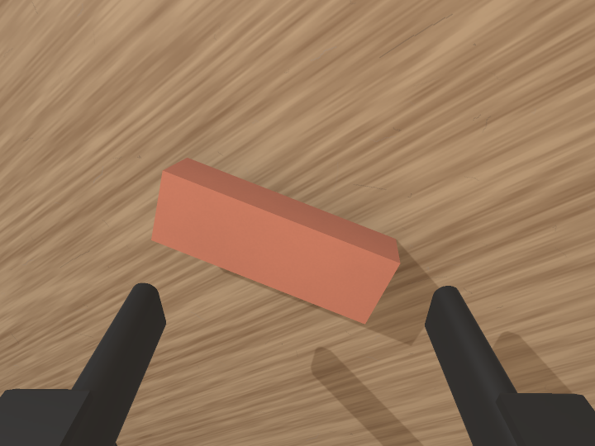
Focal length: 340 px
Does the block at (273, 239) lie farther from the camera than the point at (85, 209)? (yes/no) No.
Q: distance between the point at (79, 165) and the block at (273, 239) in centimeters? 9.3
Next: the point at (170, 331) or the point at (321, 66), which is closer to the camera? point at (321, 66)
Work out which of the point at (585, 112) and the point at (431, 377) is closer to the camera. point at (585, 112)
